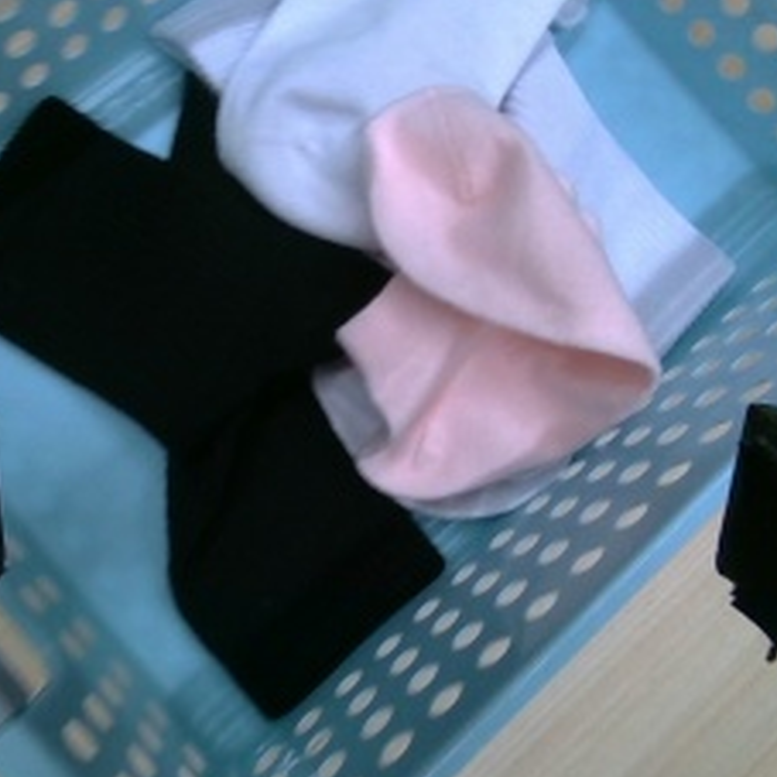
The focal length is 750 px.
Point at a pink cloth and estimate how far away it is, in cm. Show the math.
Pixel: (501, 347)
Endpoints: (367, 129), (536, 466)
Span in pixels = sqrt((536 - 367)^2 + (466 - 129)^2) = 377 px
Physical span ≈ 10.7 cm
Depth = focal length * physical span / span in pixels = 750 * 10.7 / 377 = 21.3 cm
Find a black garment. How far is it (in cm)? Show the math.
Pixel: (111, 255)
Endpoints: (31, 117), (406, 602)
Span in pixels = sqrt((406 - 31)^2 + (602 - 117)^2) = 613 px
Physical span ≈ 19.0 cm
Depth = focal length * physical span / span in pixels = 750 * 19.0 / 613 = 23.2 cm
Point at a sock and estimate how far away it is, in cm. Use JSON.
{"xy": [374, 35], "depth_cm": 22.3}
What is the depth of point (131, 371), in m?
0.225
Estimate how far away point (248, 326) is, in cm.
22.4
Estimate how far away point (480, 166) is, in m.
0.206
